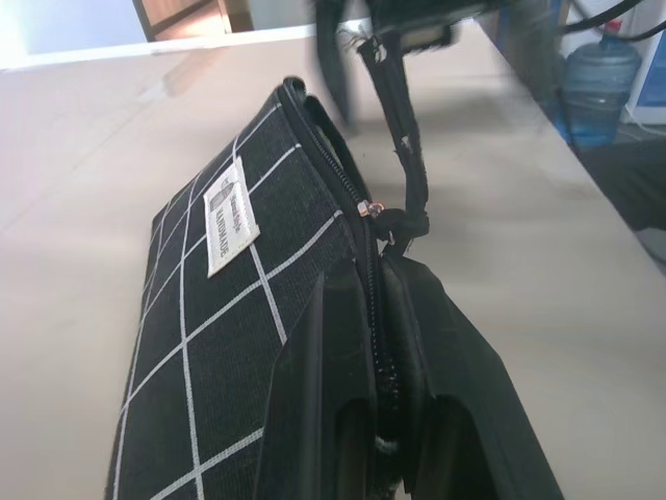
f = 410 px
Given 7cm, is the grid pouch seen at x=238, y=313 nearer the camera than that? No.
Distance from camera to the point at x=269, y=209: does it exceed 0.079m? Yes.
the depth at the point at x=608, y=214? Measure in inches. Around 9.6in.
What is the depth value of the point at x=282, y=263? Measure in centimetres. Around 13.3cm.
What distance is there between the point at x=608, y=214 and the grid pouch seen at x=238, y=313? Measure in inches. Around 8.9in.
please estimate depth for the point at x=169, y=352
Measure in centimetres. Around 15.9cm.
